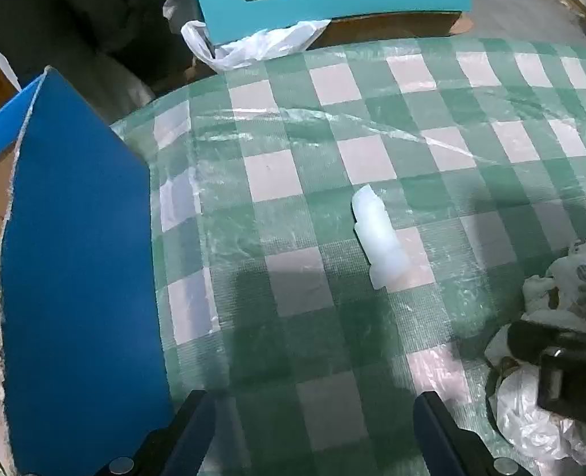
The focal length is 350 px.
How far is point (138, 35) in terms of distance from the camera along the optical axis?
39.6cm

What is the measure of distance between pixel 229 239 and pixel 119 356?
86mm

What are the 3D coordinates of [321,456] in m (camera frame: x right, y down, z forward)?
(0.013, 0.103, 0.142)

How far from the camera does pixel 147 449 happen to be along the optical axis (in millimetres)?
73

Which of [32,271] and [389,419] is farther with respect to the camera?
[389,419]

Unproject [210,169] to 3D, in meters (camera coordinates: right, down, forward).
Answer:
(-0.051, -0.044, 0.212)

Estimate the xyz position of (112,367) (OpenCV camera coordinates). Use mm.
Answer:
(-77, 50, 124)

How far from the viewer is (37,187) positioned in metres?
0.11

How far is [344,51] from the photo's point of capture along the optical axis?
0.24m

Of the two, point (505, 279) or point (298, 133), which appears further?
point (298, 133)

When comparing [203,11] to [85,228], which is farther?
[203,11]

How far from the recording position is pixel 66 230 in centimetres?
12.3

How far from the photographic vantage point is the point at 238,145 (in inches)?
8.65

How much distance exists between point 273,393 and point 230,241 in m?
0.08

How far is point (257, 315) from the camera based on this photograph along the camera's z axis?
17.4 cm

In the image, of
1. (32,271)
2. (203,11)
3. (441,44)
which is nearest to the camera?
(32,271)

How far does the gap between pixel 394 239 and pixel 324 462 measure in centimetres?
11.9

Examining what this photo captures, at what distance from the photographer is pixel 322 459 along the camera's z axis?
142mm

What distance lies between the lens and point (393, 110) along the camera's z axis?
0.745 feet

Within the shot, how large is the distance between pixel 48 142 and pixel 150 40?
61.5 centimetres

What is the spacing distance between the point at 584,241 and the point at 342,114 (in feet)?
0.62

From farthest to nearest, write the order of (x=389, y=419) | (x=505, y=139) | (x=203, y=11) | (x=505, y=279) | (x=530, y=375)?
(x=203, y=11) → (x=505, y=139) → (x=505, y=279) → (x=389, y=419) → (x=530, y=375)
